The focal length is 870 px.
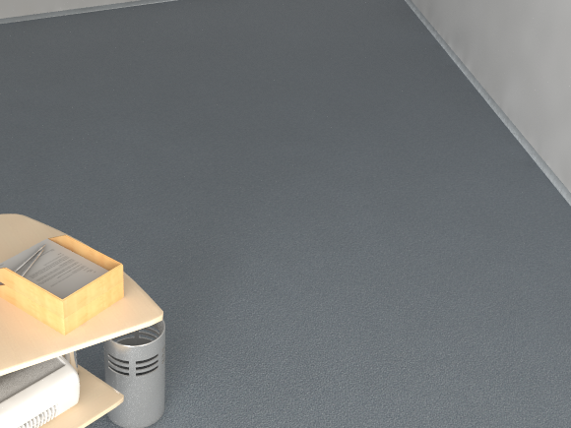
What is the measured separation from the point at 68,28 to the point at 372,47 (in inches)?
89.8

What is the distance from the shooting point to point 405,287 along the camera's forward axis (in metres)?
3.89

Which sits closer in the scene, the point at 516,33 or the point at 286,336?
the point at 286,336

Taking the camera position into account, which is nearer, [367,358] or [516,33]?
[367,358]

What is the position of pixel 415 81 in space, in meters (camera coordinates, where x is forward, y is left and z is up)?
(6.00, -0.89, 0.91)

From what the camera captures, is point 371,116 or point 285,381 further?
point 371,116

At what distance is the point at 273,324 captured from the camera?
3598 mm

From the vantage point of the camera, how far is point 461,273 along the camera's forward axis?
4026 millimetres

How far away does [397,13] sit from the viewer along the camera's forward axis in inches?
287

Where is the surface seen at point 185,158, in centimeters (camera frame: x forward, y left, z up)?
(478, 55, 30)

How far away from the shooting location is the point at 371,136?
520 cm

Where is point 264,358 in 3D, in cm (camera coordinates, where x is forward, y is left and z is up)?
(341, 8, -56)

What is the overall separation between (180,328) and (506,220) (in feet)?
6.07

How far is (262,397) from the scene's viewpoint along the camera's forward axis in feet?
10.6

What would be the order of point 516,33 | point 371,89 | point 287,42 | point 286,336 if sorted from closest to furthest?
point 286,336
point 516,33
point 371,89
point 287,42

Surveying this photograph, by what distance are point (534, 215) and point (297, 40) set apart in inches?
105

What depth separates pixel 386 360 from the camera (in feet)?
11.4

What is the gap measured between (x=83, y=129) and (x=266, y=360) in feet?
7.26

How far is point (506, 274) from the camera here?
4051 mm

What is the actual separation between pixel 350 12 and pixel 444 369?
441cm

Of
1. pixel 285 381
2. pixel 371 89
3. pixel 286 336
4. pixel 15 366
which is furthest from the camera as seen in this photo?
pixel 371 89

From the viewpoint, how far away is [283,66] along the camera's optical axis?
607 cm

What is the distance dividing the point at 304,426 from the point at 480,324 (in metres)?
1.00
